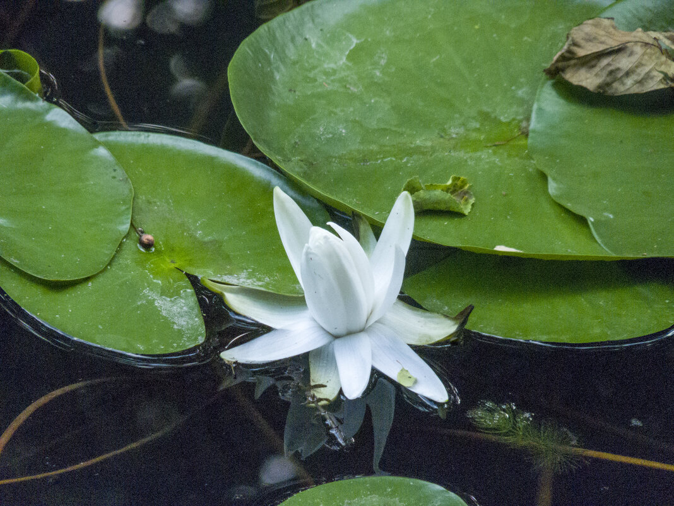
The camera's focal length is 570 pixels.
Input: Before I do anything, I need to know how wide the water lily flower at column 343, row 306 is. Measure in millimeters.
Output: approximately 119 mm
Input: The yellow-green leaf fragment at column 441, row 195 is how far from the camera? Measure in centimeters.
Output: approximately 28.0 cm
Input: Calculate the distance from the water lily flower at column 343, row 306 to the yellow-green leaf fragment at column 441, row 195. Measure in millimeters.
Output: approximately 77 mm
